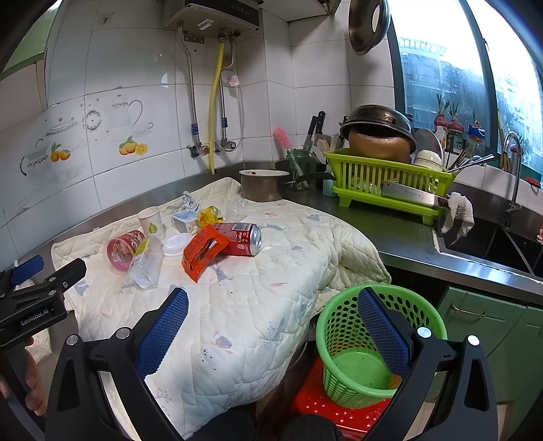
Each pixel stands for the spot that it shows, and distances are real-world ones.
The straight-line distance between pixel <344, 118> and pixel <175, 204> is 77.7 cm.
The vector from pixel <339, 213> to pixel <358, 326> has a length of 34.0 cm.
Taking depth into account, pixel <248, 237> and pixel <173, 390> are 29.8 cm apart.
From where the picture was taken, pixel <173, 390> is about 17.6 cm away.
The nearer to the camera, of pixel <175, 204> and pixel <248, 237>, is pixel <248, 237>.
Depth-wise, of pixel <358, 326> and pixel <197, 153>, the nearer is pixel <358, 326>.
